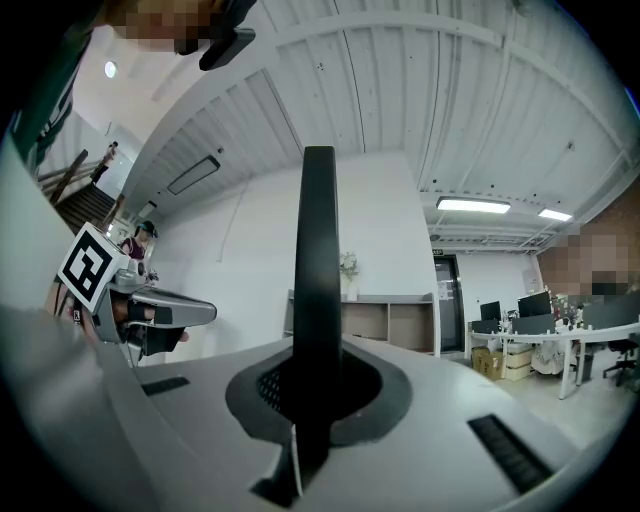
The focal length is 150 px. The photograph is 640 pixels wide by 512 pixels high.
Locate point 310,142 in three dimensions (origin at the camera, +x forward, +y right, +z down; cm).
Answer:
(126.8, -12.6, -113.5)

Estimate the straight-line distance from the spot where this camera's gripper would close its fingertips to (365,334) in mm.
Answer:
915

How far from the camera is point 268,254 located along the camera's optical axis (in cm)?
127.9

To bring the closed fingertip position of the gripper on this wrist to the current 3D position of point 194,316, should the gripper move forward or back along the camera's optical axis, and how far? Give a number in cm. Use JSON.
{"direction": "forward", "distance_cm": 3.9}

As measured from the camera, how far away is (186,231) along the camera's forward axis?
193.8 centimetres

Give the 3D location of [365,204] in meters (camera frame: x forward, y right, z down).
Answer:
(1.205, 0.353, -0.452)

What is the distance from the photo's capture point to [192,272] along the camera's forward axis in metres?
1.528

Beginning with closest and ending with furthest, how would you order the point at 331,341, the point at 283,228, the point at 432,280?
1. the point at 331,341
2. the point at 432,280
3. the point at 283,228

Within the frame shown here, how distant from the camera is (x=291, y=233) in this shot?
1291 millimetres

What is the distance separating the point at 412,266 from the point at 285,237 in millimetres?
1027

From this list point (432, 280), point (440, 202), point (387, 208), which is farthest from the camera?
point (440, 202)

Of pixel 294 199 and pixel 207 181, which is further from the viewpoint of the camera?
pixel 207 181

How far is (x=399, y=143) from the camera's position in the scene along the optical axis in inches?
52.40

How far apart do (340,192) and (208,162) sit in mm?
1475

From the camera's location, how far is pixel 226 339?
3.597ft

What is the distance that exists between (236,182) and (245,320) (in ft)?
6.495

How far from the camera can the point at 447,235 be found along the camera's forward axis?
2560mm

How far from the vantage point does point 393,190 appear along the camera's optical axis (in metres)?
1.192

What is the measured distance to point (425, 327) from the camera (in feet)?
2.557

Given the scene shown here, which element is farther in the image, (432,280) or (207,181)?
(207,181)

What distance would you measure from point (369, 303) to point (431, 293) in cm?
36.4

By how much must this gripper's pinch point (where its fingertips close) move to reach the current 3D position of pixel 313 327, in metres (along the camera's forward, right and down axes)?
(-0.032, 0.002, -0.017)

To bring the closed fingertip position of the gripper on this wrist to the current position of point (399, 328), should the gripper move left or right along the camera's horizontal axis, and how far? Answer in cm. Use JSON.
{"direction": "right", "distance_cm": 47.7}

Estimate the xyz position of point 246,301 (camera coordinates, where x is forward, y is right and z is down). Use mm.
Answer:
(1172, -649, 365)

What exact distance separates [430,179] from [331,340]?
2.435 meters

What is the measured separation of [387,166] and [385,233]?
0.800 metres

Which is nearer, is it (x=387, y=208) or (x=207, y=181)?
(x=387, y=208)
